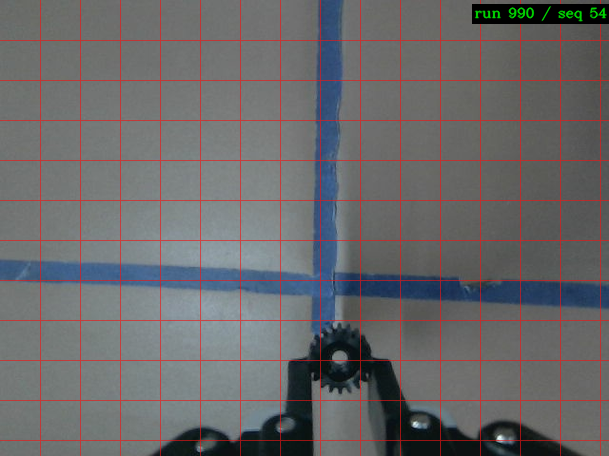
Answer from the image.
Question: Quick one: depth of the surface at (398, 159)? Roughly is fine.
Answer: 18 centimetres.

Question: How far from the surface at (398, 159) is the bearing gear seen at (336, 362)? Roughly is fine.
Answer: 8 centimetres.

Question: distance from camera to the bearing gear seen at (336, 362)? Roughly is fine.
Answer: 16 centimetres.

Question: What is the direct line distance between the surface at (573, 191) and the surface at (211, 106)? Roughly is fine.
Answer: 15 centimetres.

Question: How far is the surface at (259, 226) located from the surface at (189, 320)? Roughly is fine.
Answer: 5 centimetres.

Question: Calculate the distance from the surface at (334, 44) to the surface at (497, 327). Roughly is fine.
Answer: 13 centimetres.

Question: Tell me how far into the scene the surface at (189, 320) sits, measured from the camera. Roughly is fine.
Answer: 20 centimetres.

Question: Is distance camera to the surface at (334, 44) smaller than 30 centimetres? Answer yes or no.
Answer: Yes.

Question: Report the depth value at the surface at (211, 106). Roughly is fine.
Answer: 18 centimetres.

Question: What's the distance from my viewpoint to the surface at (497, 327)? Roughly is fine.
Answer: 18 centimetres.

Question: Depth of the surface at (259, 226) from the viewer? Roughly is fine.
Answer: 19 centimetres.

